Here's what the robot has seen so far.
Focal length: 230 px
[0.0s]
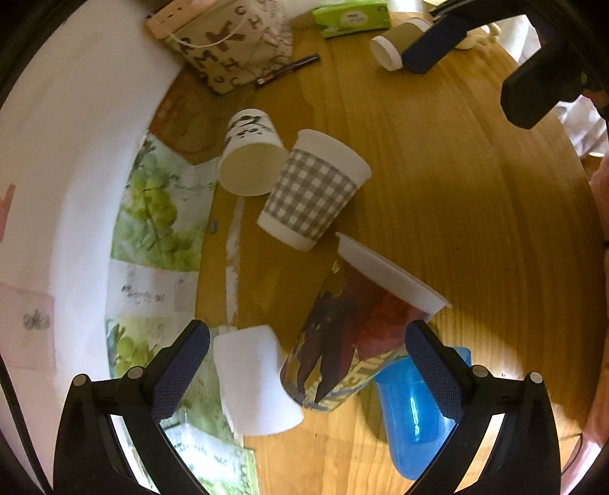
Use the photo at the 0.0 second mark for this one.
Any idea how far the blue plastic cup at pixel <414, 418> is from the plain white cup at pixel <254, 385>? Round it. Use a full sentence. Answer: The distance of the blue plastic cup at pixel <414, 418> from the plain white cup at pixel <254, 385> is about 12 cm.
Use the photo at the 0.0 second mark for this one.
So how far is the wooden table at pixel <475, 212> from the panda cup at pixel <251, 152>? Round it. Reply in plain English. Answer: Straight-line distance, the wooden table at pixel <475, 212> to the panda cup at pixel <251, 152>: 21 cm.
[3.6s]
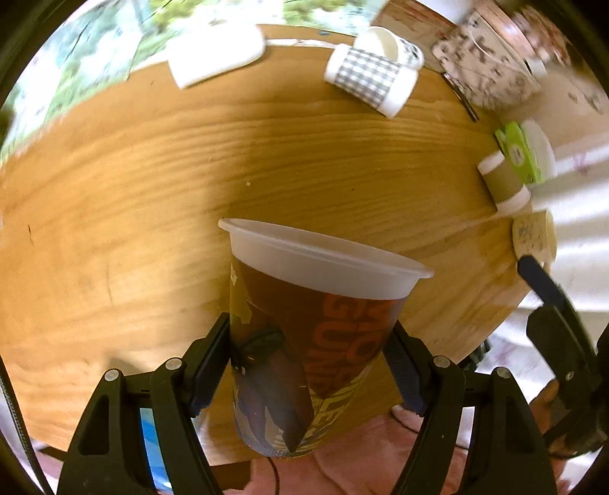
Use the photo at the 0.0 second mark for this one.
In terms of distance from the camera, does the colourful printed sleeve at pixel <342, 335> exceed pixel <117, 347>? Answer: nope
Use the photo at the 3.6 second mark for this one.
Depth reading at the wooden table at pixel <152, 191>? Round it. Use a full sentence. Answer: In camera coordinates, the wooden table at pixel <152, 191> has a depth of 17 cm.
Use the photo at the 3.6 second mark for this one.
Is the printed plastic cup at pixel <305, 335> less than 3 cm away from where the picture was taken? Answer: nope
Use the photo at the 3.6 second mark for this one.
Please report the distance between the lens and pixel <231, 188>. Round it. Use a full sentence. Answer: The camera's distance to pixel <231, 188> comes out to 18 cm.
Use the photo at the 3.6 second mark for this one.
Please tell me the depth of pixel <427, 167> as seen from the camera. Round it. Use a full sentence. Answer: The z-distance from the camera to pixel <427, 167> is 24 cm.
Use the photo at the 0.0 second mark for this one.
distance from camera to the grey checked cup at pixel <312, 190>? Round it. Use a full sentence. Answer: The distance from the camera to the grey checked cup at pixel <312, 190> is 16 cm.
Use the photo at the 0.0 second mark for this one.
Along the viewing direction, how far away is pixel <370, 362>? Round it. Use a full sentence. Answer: As far as I can tell, pixel <370, 362> is 12 cm from the camera.
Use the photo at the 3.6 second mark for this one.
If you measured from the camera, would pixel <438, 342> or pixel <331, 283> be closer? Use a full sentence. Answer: In the comparison between pixel <438, 342> and pixel <331, 283>, the closer to the camera is pixel <331, 283>.
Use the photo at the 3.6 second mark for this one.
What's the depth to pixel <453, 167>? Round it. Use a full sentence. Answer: The camera is separated from pixel <453, 167> by 26 cm.
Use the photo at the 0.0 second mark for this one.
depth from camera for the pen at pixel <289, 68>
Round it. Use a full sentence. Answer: The pen at pixel <289, 68> appears at a camera distance of 28 cm.
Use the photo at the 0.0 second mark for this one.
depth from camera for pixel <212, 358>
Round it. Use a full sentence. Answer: The camera's distance to pixel <212, 358> comes out to 23 cm.
